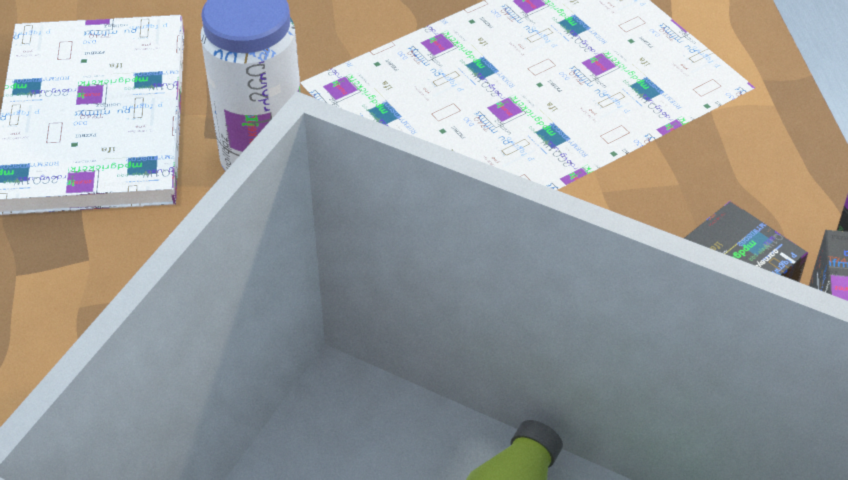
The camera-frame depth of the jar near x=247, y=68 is 101 cm.
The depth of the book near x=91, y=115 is 113 cm.
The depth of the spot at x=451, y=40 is 121 cm.
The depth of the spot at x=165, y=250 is 77 cm.
